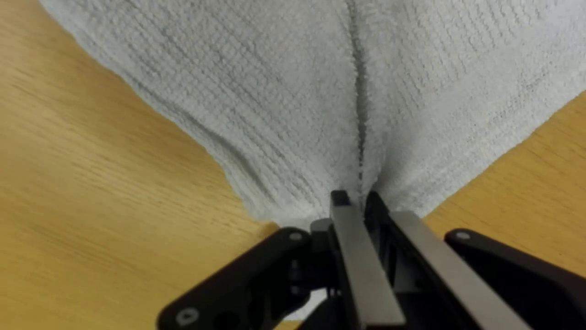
<question>How far away from the viewer does the point at 54,225 sit? Reply in plain English.</question>
<answer>Somewhere near 202 millimeters.</answer>
<question>Now find how far the point at 503,62 is from the point at 110,276. Reply in plain English.</question>
<answer>The distance is about 257 millimeters.</answer>
<question>Is it the case that the point at 503,62 lies farther from the camera than the point at 138,195?</question>
<answer>No.</answer>
<question>How far is the point at 159,103 from me, looking through this camera? Reply in plain English.</question>
<answer>168 millimeters or so.</answer>
<question>Please report the distance between the lens and the point at 110,276. Reply in plain English.</question>
<answer>Around 217 millimeters.</answer>
